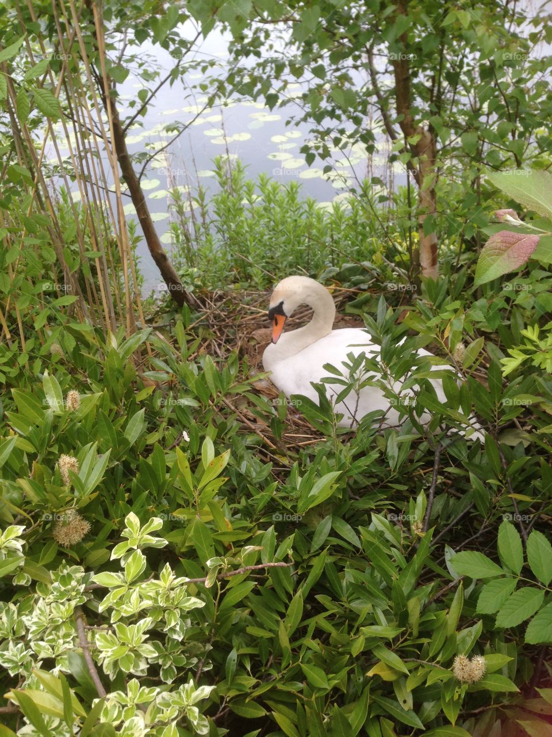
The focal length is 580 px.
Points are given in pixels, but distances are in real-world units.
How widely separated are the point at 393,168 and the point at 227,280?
1218 millimetres

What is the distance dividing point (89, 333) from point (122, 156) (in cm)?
106

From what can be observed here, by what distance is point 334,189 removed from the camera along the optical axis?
13.1ft

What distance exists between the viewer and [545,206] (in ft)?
1.85

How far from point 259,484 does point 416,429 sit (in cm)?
36

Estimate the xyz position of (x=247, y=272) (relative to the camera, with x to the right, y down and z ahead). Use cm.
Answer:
(-14, -48, 292)

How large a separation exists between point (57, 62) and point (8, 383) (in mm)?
988

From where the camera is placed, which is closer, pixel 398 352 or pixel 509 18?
pixel 398 352

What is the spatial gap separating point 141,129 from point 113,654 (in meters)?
4.95

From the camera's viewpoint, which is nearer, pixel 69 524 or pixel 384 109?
pixel 69 524

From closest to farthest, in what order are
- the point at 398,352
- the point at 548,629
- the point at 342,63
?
the point at 548,629 → the point at 398,352 → the point at 342,63

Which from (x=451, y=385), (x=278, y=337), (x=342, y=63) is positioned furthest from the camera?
(x=342, y=63)

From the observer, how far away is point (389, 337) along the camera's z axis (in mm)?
1377

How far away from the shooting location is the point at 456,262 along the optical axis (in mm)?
2174

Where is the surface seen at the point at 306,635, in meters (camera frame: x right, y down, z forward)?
(0.05, 0.40, 0.88)

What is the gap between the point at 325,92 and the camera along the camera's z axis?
193 centimetres

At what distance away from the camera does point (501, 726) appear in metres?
0.86

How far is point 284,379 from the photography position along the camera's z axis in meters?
1.84

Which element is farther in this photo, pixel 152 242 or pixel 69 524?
pixel 152 242

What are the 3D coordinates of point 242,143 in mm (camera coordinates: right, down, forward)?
(-253, -1688, 4387)

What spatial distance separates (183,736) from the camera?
703mm

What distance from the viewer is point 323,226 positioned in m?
2.99

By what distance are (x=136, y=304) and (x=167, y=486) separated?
1.25 meters
